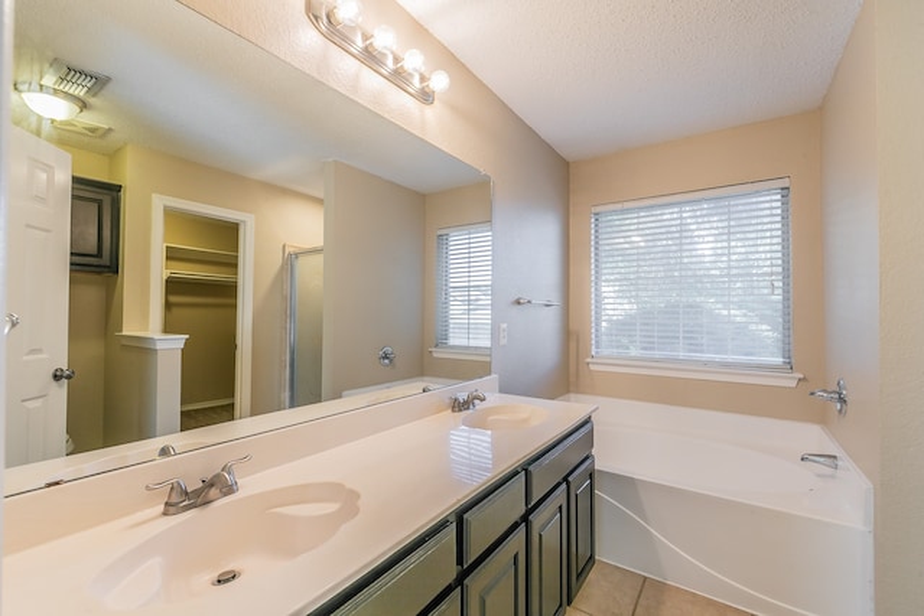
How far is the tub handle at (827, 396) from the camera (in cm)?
188.7
